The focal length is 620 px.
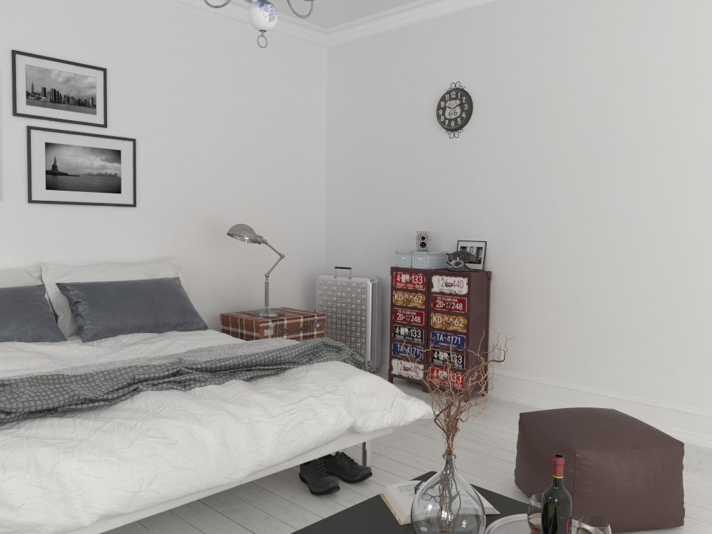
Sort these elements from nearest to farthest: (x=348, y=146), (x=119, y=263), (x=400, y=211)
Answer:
(x=119, y=263), (x=400, y=211), (x=348, y=146)

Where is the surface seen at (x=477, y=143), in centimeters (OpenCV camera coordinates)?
(91, -92, 461)

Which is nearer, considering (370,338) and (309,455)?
(309,455)

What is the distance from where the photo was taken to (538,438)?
2.70 meters

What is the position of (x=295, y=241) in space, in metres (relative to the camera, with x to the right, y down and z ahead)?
(-0.55, -0.23, 5.55)

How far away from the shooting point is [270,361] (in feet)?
9.95

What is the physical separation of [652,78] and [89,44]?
3.64 meters

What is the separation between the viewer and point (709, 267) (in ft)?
11.7

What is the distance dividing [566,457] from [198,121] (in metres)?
3.62

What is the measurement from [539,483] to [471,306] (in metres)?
1.86

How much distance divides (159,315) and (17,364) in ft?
3.20

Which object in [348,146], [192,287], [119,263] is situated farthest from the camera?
[348,146]

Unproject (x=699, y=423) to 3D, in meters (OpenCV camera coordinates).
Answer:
(2.01, 0.92, 3.62)

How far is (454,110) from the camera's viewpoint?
15.5ft

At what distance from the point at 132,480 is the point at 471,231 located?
3.25 meters

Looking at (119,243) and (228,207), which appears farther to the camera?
(228,207)

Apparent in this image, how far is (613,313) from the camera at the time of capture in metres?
3.95

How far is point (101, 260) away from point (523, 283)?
2.97m

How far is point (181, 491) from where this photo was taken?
2150 mm

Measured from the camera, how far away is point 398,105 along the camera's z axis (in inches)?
202

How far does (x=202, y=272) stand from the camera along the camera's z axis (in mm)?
4882

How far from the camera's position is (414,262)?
15.5 feet

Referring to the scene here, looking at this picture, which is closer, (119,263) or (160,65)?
(119,263)
